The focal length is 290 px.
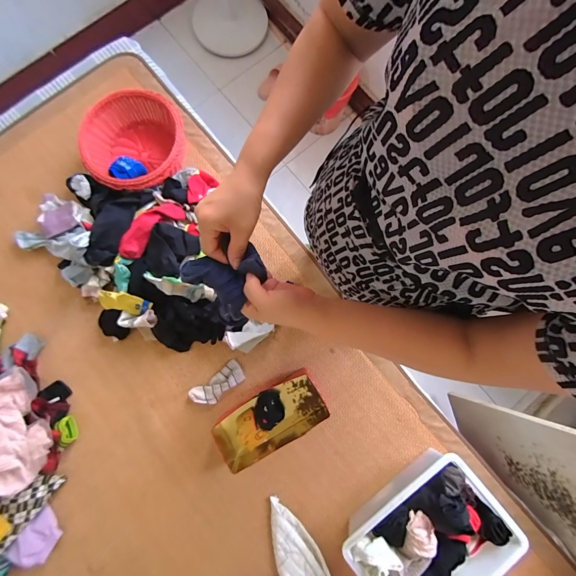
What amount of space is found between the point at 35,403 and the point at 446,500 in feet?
3.475

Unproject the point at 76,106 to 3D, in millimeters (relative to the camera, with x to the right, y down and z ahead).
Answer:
(-666, -571, 922)

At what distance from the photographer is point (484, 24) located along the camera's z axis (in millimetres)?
156

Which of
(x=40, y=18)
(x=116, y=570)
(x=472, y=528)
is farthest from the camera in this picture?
(x=40, y=18)

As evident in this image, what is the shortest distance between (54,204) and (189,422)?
0.718 m

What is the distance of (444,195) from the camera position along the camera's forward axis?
0.706 feet

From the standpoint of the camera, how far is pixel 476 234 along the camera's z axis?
7.54 inches

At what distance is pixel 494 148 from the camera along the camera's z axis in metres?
0.180

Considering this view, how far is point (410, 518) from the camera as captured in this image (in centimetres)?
69.6

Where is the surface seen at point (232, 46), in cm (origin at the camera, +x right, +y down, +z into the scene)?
(-26.7, -117.0, 140.6)

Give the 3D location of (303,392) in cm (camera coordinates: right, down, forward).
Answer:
(4.4, 29.4, 81.8)

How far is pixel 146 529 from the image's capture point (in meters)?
0.757

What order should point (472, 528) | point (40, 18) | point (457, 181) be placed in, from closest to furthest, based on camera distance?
point (457, 181) → point (472, 528) → point (40, 18)

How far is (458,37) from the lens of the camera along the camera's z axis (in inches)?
6.49

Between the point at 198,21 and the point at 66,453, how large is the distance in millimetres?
1856

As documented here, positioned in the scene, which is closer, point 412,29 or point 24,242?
point 412,29

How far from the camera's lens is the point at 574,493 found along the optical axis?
712mm

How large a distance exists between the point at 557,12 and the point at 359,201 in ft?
0.695

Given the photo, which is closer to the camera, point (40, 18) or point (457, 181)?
point (457, 181)

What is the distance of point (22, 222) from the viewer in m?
0.830

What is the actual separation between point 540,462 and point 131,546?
1116 mm

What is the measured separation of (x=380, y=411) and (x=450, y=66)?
2.680ft

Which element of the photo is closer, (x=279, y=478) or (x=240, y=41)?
(x=279, y=478)
